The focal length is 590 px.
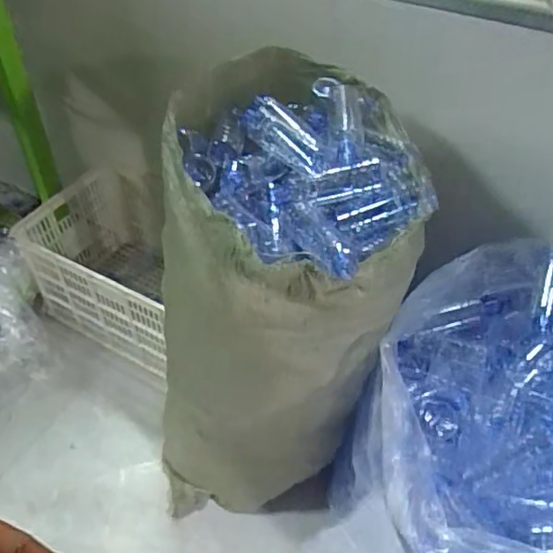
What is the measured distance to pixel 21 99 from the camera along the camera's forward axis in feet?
4.987

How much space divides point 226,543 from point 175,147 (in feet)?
3.235

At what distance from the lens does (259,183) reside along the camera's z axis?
0.970 m

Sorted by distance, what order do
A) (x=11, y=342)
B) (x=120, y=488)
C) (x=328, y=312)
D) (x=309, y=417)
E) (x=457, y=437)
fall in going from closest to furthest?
(x=328, y=312)
(x=457, y=437)
(x=309, y=417)
(x=120, y=488)
(x=11, y=342)

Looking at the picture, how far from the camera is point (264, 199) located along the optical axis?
981 mm

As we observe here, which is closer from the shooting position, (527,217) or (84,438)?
(527,217)

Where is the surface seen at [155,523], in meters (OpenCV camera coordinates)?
(-0.295, 0.600, 1.462)

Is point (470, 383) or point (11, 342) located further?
point (11, 342)

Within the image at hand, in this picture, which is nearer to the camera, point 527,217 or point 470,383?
point 470,383

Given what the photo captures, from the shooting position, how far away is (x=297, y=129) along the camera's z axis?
3.208 feet

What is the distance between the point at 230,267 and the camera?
84.6 centimetres

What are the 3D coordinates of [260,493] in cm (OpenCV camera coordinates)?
(-3.8, 50.5, 140.1)

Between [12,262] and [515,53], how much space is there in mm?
1461

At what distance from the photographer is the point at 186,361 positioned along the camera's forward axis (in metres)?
1.295

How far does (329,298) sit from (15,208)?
174.0 cm

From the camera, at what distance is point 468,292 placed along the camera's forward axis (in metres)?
1.147

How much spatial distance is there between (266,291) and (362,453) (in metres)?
0.413

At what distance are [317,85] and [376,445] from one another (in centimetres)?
64.6

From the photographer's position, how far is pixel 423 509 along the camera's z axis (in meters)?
0.867

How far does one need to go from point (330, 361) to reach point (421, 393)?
0.682 feet

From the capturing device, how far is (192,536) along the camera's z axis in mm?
1442

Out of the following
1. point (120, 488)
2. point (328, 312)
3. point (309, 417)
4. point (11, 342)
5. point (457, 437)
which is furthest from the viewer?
point (11, 342)

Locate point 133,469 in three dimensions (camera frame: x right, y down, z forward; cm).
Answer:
(-37.2, 50.1, 155.2)
